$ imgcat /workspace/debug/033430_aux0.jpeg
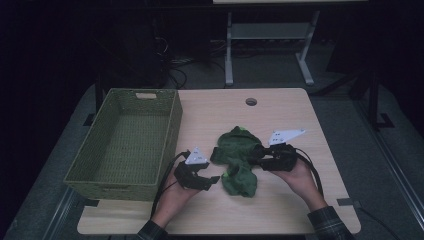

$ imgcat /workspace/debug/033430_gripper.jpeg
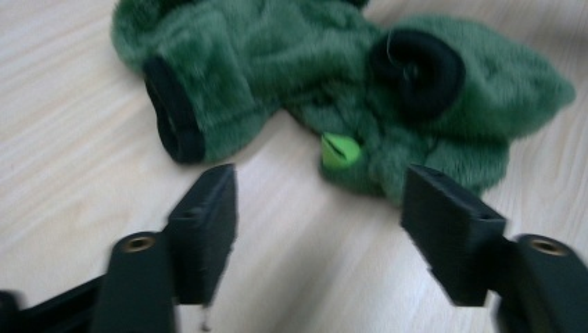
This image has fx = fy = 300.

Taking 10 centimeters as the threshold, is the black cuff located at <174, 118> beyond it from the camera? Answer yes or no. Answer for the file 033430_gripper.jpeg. Yes.
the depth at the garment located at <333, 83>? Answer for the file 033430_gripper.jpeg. 15.4 centimeters.
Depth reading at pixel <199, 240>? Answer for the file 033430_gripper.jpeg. 6.6 centimeters.
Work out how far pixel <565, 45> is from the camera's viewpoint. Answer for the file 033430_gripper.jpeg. 23.1 centimeters.
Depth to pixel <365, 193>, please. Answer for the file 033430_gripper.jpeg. 15.4 centimeters.
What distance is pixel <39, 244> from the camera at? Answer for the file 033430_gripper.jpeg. 13.0 centimeters.
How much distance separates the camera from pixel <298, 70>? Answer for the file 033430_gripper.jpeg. 15.0 centimeters.
